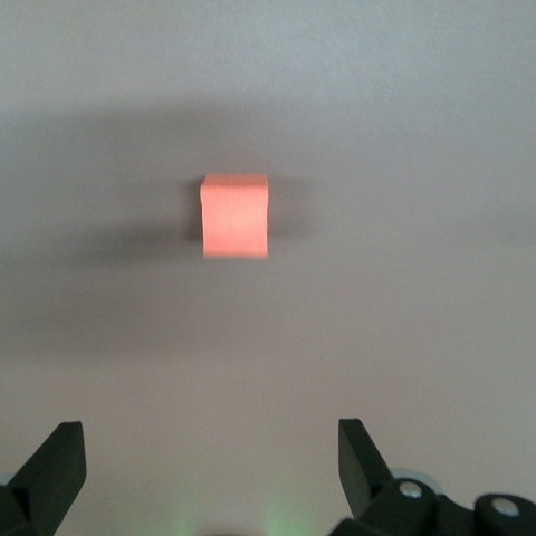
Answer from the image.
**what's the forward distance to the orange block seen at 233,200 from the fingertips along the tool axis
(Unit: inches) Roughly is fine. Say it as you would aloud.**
Nine inches.

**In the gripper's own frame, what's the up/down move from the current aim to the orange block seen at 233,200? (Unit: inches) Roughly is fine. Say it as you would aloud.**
Up: four inches.

